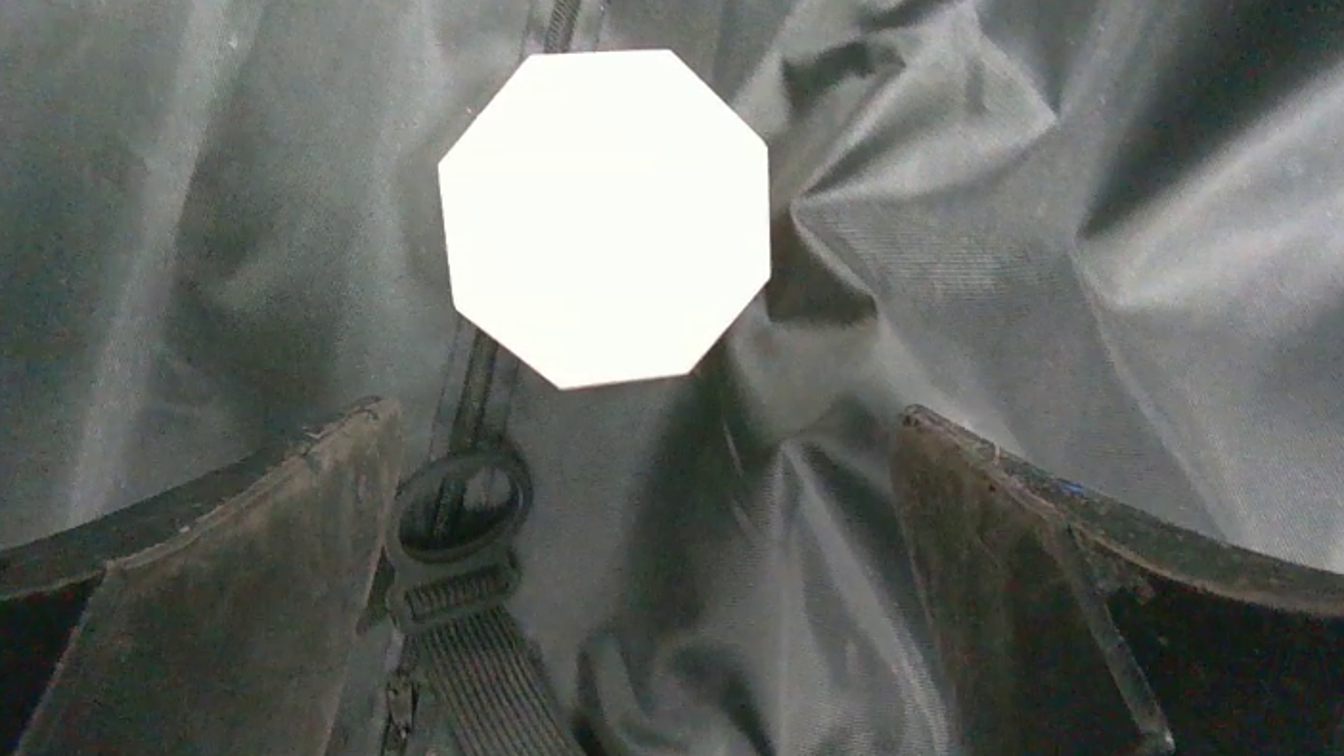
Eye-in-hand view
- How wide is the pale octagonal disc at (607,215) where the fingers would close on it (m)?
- 0.064 m
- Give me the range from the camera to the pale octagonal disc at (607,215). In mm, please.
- 158 mm
